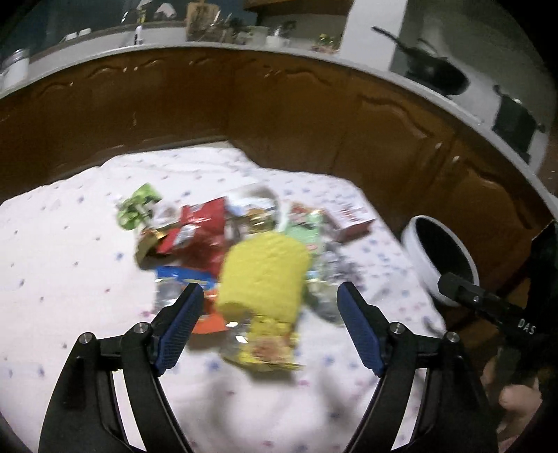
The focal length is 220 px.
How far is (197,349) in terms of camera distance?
0.548 feet

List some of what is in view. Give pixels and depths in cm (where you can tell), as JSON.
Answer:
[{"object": "green wrapper", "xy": [137, 205], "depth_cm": 23.4}, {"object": "red wrapper", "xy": [198, 230], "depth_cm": 20.1}, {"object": "small red-and-white box", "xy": [352, 218], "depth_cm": 30.7}, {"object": "yellow ribbed cup", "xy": [265, 275], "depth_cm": 17.4}, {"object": "white dotted cloth", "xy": [63, 250]}, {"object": "white counter", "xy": [383, 74], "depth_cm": 51.0}]

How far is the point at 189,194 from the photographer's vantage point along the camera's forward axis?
1.025 feet

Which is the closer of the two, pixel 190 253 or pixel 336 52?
pixel 190 253

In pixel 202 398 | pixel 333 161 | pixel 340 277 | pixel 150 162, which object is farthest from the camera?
pixel 333 161

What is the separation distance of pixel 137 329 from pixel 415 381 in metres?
0.28

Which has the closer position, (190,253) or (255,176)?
(190,253)

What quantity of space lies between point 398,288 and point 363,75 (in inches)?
29.23

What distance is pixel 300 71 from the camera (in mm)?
796

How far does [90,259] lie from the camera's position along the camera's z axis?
19.7 cm

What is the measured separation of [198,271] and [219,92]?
1458mm

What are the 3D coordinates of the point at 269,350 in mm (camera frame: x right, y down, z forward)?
(0, 95, 151)

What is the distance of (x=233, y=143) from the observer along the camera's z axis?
1.50 meters

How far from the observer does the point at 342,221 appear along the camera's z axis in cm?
29.2

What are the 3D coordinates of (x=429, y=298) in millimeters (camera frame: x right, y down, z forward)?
(246, 105, 252)

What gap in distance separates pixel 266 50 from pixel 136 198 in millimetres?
1160

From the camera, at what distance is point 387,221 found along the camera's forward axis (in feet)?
2.41

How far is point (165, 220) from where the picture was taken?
0.756ft
